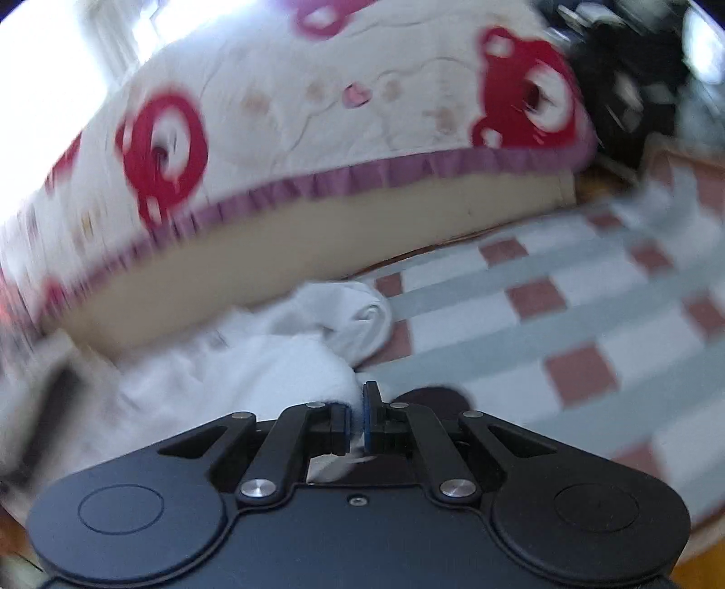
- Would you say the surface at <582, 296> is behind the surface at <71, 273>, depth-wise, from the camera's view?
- No.
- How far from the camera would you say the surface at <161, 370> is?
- 56.1 cm.
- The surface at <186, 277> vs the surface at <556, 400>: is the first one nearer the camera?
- No.
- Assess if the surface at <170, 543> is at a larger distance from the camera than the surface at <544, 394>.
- No.
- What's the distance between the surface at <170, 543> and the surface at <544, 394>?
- 32.1 cm.
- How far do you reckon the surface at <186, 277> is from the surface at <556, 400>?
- 63.1 cm.
